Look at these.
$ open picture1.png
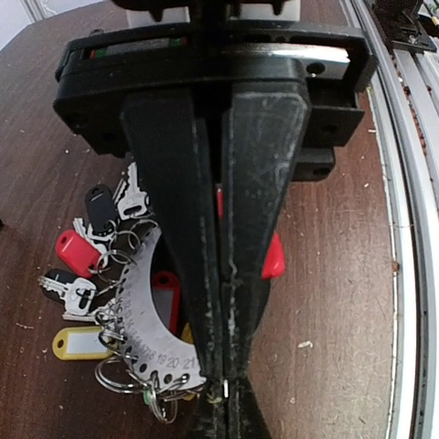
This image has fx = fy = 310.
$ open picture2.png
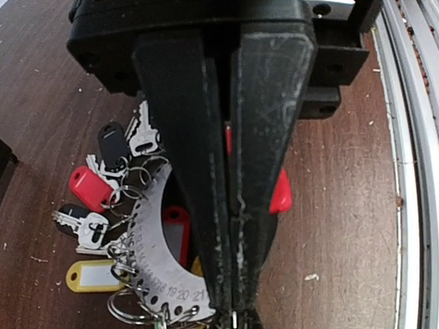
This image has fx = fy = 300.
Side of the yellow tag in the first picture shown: left.
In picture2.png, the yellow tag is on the left.
